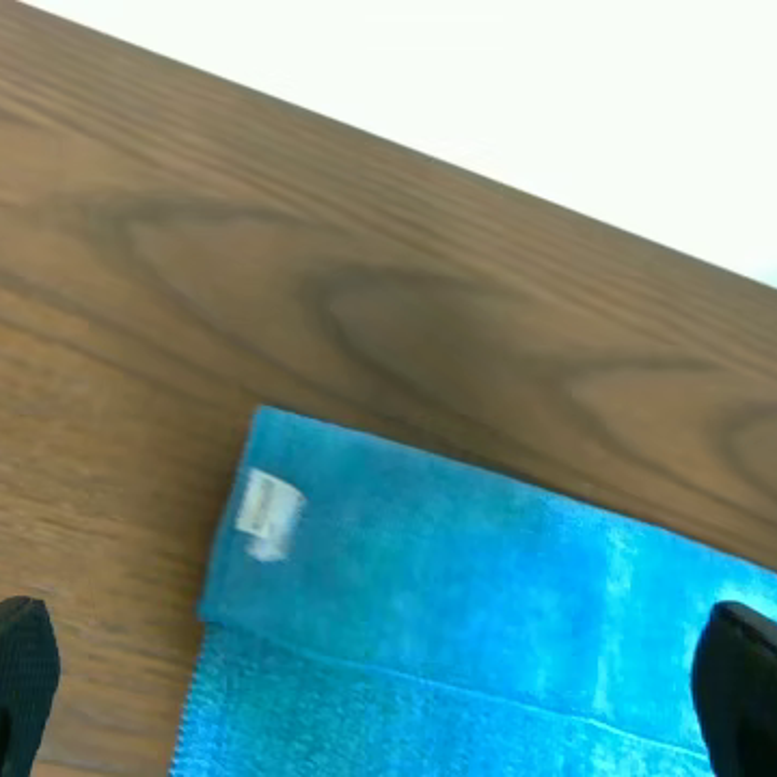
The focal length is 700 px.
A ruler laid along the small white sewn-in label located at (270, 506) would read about 2.7 cm.
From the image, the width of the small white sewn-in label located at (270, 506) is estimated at 1.9 cm.
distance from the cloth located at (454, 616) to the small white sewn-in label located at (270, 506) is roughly 7.7 cm
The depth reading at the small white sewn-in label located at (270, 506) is 24.4 cm.
